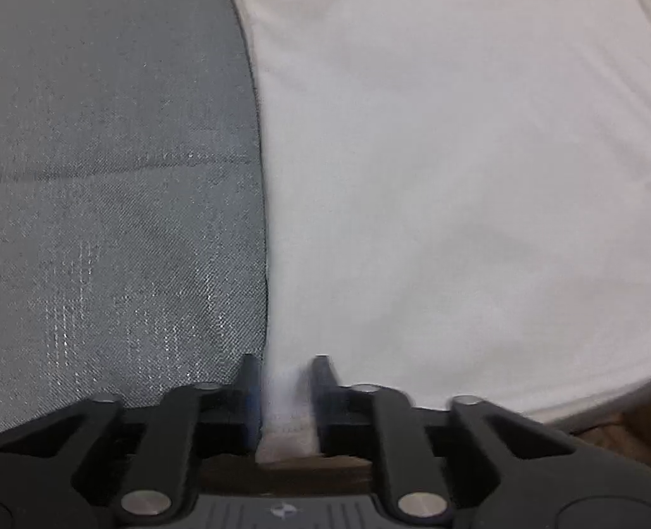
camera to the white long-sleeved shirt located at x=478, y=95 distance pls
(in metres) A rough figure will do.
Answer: 0.23 metres, roughly.
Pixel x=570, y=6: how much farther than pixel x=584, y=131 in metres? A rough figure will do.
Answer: Estimated 0.05 metres.
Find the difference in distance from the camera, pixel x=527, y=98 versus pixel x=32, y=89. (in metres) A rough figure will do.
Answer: Roughly 0.06 metres farther from the camera.
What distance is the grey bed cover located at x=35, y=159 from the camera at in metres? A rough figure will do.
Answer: The depth is 0.17 metres.
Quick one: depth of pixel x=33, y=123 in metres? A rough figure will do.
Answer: Roughly 0.18 metres.
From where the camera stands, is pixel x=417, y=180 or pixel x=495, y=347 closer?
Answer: Pixel x=495, y=347 is nearer the lens.
